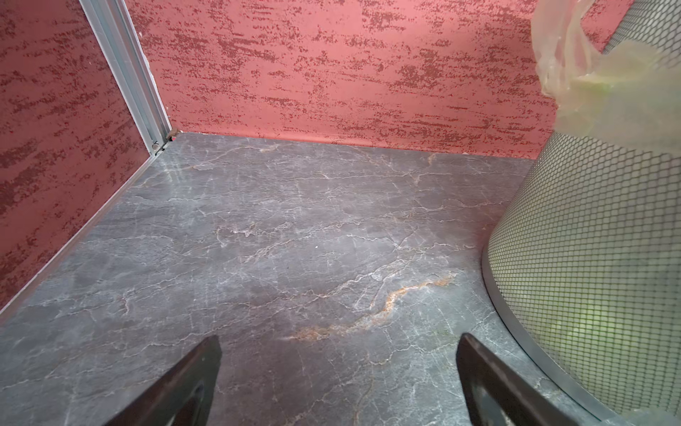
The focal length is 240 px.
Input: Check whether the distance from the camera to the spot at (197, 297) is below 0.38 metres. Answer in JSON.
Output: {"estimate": true}
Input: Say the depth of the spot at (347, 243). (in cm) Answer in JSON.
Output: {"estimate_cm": 26.7}
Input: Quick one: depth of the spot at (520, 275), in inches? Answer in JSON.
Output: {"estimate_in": 7.9}
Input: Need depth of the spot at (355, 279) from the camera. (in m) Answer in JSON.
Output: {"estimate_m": 0.236}
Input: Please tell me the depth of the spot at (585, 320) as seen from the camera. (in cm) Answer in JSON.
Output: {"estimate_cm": 15.9}
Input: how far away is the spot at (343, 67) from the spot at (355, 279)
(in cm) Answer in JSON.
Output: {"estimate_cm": 30.0}
